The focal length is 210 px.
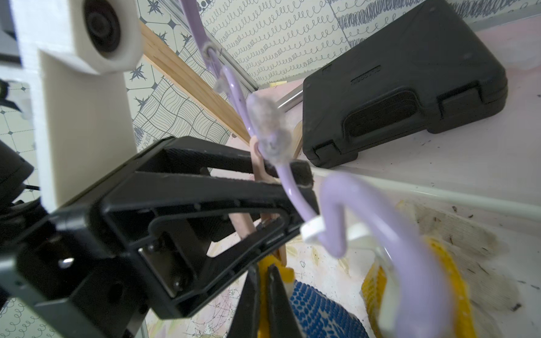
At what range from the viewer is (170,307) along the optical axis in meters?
0.09

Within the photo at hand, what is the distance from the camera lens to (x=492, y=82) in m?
0.21

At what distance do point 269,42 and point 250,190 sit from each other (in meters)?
0.57

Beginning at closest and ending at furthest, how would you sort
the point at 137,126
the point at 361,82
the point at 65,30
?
the point at 65,30 → the point at 361,82 → the point at 137,126

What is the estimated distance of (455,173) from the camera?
0.815 ft

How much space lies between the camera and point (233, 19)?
0.53m

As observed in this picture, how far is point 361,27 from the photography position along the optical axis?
1.342 feet

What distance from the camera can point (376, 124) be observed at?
1.051 feet

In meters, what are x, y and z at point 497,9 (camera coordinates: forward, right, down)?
(0.306, 0.327, -0.216)

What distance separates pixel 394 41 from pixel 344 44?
17.1 cm

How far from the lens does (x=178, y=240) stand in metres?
0.09

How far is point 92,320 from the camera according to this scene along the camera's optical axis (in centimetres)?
7.0

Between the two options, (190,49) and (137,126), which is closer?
(137,126)

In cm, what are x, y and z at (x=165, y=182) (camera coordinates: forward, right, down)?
(8.1, -4.3, 0.5)

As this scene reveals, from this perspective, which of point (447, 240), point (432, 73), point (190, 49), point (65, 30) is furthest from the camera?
point (190, 49)

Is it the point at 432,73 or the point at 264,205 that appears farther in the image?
the point at 432,73

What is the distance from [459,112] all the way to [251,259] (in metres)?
0.28

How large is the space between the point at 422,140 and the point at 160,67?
0.35 metres

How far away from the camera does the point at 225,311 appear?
36.9 cm

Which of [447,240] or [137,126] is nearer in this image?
[447,240]

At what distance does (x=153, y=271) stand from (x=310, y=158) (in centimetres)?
28.5

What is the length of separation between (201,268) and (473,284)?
0.25 metres

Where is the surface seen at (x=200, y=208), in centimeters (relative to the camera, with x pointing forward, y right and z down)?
(7.9, -2.8, 1.4)
